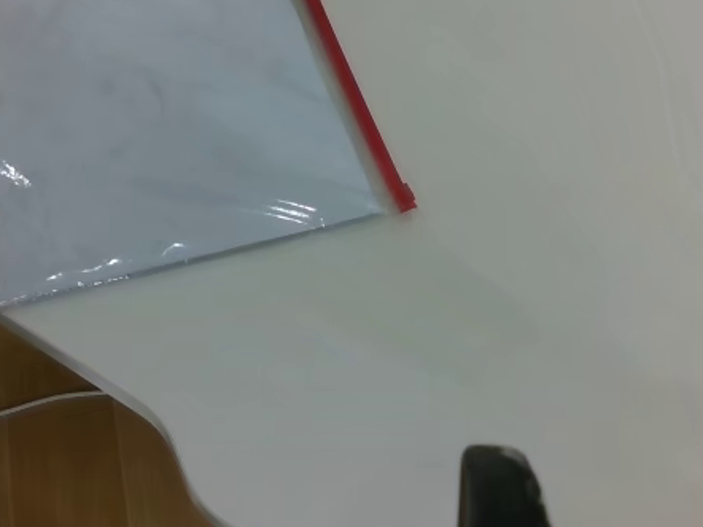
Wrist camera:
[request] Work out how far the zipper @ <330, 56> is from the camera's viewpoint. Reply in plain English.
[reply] That's 61 centimetres.
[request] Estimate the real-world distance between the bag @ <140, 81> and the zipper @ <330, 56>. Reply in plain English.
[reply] It's about 12 centimetres.
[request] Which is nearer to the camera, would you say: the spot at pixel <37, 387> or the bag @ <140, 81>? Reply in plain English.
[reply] That would be the bag @ <140, 81>.
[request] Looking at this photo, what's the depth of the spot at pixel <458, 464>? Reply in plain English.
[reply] Estimated at 49 centimetres.
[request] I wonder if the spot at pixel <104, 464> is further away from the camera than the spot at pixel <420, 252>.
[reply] yes
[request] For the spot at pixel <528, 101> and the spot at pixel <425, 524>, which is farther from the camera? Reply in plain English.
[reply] The spot at pixel <528, 101> is the more distant one.
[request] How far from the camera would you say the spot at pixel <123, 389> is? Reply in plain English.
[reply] 49 centimetres or so.
